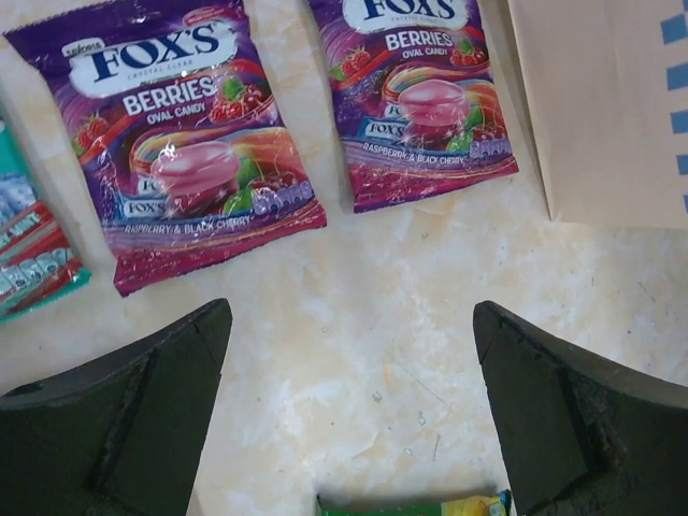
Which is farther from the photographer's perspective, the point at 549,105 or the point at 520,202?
the point at 520,202

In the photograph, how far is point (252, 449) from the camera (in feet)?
0.912

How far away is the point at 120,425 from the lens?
0.081 metres

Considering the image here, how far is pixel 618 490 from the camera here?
0.071 m

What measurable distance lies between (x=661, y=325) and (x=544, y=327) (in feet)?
0.385

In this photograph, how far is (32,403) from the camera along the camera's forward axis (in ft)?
0.206

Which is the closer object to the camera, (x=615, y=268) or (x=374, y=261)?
(x=374, y=261)

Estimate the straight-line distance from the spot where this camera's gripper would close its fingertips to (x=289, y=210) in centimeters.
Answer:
14.0

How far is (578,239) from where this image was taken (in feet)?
1.121

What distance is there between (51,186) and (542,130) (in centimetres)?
33.3

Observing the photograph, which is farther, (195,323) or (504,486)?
(504,486)

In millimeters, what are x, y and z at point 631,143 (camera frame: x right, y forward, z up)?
(171, 251, 70)

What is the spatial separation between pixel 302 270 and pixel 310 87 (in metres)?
0.129

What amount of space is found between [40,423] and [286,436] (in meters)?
0.243

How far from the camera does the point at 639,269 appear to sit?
35.5 centimetres

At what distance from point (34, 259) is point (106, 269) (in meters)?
0.037

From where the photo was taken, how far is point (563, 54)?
26.8 cm

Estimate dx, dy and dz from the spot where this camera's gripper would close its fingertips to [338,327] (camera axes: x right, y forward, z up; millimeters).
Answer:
(-9, 145, -29)

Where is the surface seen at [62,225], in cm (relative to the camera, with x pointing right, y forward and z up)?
(-17.7, 25.7, 2.1)

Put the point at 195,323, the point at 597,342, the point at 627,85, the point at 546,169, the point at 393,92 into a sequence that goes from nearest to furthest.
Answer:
the point at 195,323
the point at 627,85
the point at 393,92
the point at 546,169
the point at 597,342

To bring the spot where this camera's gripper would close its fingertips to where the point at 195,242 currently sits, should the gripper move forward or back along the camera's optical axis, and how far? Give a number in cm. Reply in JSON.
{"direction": "forward", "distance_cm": 10.7}

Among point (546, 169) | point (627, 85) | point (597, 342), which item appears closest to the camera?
point (627, 85)

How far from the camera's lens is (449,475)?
0.309 metres

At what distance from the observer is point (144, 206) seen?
254mm

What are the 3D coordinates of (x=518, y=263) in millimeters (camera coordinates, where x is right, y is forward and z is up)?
(133, 328, -4)

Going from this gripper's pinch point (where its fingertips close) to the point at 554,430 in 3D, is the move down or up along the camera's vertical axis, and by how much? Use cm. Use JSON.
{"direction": "down", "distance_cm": 1.8}

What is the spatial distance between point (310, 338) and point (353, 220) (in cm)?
8.7
